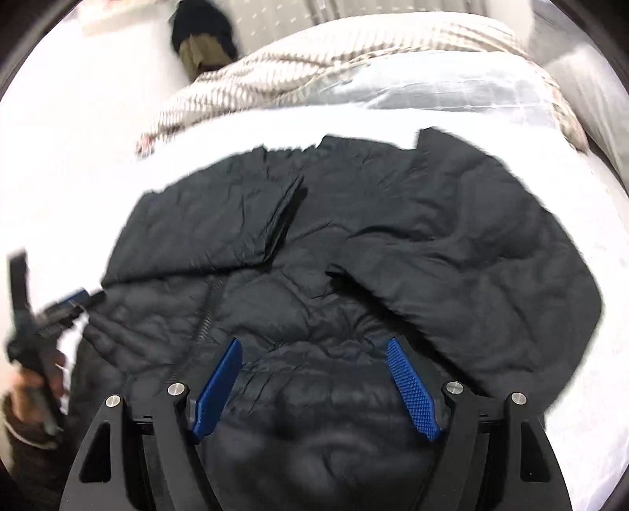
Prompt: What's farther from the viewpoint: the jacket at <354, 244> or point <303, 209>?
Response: point <303, 209>

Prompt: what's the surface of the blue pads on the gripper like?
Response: they have a fine, bumpy, grid-like texture.

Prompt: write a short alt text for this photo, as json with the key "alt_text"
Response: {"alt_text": "a black puffy jacket laid out on a white surface, with gripper jaws in front of it and bedding behind"}

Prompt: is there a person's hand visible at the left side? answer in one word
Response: yes

